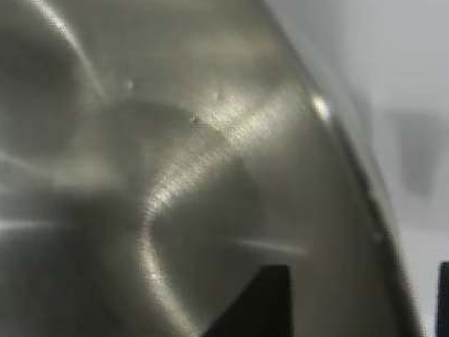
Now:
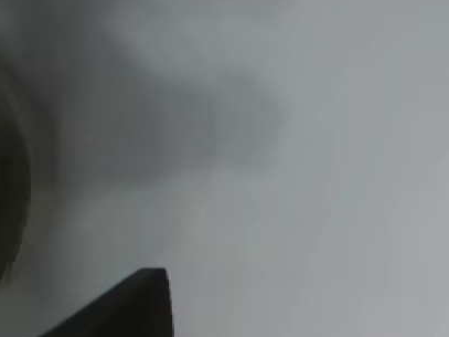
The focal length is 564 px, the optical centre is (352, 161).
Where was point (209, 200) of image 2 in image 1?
out of view
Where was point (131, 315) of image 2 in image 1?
on the gripper
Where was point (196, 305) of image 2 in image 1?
out of view
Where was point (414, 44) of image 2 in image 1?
out of view
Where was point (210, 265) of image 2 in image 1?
out of view
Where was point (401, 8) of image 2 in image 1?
out of view
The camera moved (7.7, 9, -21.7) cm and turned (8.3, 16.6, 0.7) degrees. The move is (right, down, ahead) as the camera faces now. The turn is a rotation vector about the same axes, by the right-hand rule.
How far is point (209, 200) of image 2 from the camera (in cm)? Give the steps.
Match in image 1: out of view, so can't triangulate
Depth ≈ 37.1 cm
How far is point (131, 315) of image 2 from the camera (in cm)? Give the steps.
Match in image 1: it moves with the camera, so can't triangulate
Depth ≈ 10.2 cm
